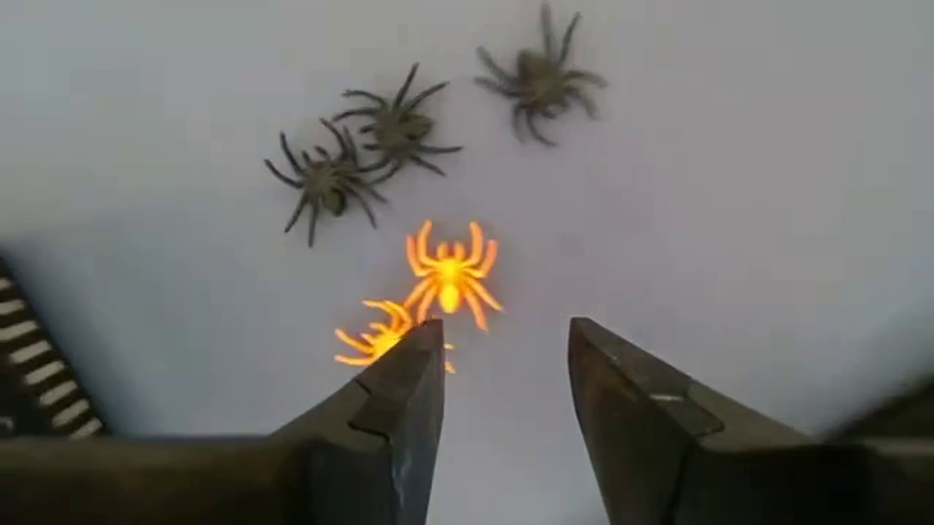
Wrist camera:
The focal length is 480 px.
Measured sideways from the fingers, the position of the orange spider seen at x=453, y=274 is 14 millimeters left.
